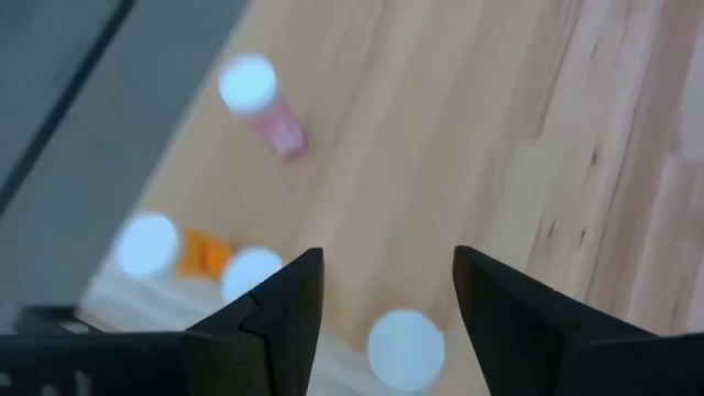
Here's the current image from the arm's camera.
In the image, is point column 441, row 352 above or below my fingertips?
below
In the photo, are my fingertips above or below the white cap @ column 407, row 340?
above
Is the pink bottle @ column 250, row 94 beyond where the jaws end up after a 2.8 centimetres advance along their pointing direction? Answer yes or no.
yes
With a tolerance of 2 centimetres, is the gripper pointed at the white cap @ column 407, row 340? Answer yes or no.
no
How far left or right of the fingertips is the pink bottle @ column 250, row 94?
left by 56 millimetres
